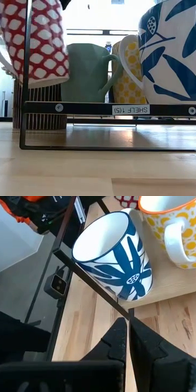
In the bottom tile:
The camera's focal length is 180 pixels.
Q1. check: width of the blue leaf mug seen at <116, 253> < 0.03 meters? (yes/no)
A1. No.

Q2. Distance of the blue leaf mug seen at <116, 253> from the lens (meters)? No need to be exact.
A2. Estimated at 0.19 meters.

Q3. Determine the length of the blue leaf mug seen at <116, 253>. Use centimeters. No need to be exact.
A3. close to 12 centimeters

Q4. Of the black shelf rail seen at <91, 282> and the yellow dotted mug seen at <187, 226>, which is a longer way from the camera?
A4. The black shelf rail is more distant.

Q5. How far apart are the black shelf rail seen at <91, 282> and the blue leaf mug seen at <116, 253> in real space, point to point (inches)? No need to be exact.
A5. Close to 2 inches.

